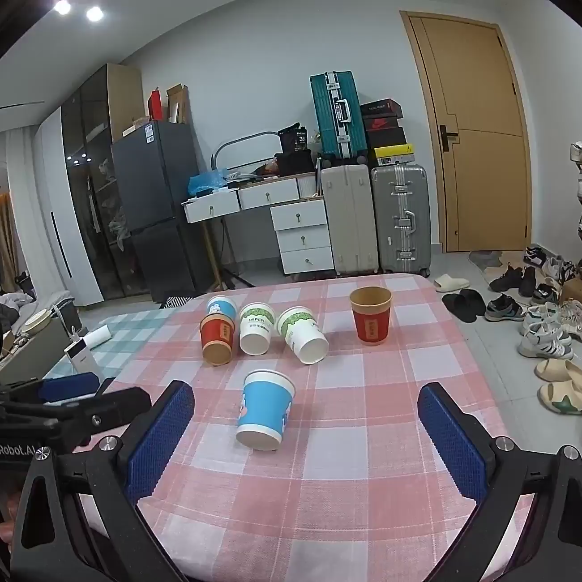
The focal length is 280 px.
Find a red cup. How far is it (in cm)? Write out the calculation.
Location: (366, 326)
Opposite edges: (370, 286), (370, 344)
Apparent size = 344 - 286 = 58 px
Real size: about 10.2 cm
Depth = focal length * real size / apparent size = 280 * 10.2 / 58 = 49.2 cm
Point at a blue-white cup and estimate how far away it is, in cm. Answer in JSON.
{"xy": [269, 392], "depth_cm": 32.2}
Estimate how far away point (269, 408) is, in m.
0.307
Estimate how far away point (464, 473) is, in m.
0.067
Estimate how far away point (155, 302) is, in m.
2.185
